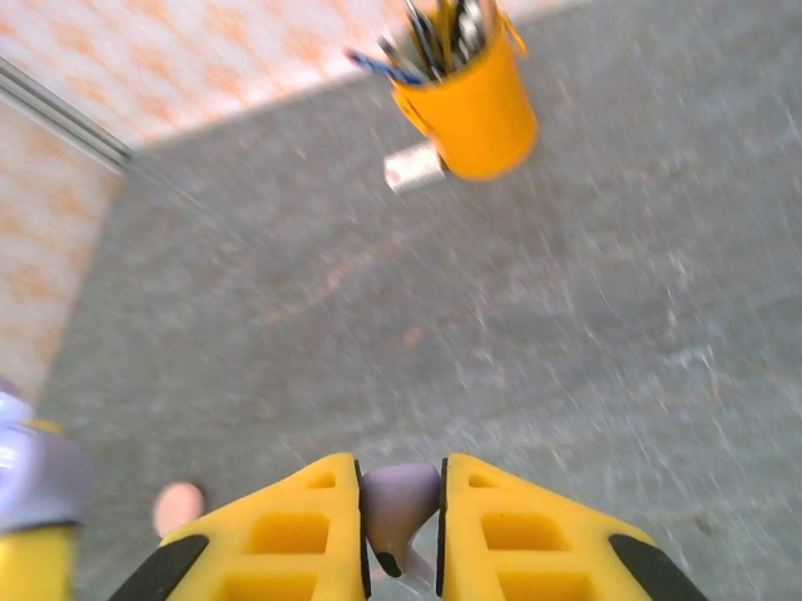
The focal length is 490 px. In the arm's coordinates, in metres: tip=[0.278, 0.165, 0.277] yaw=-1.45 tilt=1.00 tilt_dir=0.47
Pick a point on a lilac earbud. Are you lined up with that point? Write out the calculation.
Lilac earbud: pixel (402, 493)
Spot straight below the gripper: (408, 480)
Gap right in the image ≈ 0.001 m
Gap up in the image ≈ -0.002 m
Image right, in the arm's axes = (cos(yaw), sin(yaw)) = (cos(-1.45), sin(-1.45)) = (0.121, -0.993)
Image up, in the arm's axes = (-sin(yaw), cos(yaw)) = (0.993, 0.121)
Move = gap right · image right + gap up · image up = 0.001 · (0.121, -0.993) + (-0.002) · (0.993, 0.121) = (-0.002, -0.001) m
Goal = tip + move = (0.278, 0.165) + (-0.002, -0.001) = (0.276, 0.164) m
Distance to move = √((-0.002)² + (-0.001)²) = 0.002 m
Lined up (within 0.02 m)? 0.002 < 0.02, so yes
